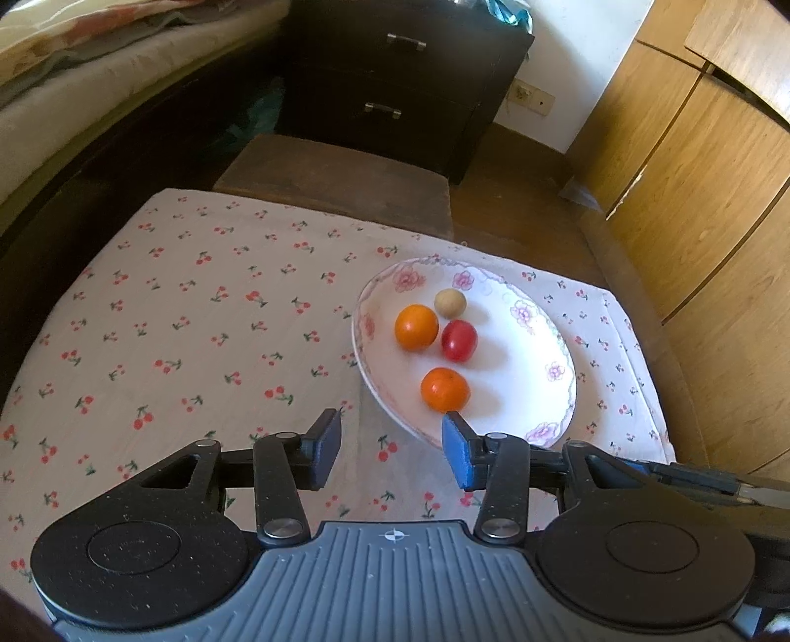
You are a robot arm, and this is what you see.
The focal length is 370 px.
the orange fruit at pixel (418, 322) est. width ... 3.3 centimeters
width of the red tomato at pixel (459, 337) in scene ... 2.8 centimeters
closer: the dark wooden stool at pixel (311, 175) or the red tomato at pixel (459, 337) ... the red tomato
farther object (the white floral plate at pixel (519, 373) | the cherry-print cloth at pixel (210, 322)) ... the white floral plate
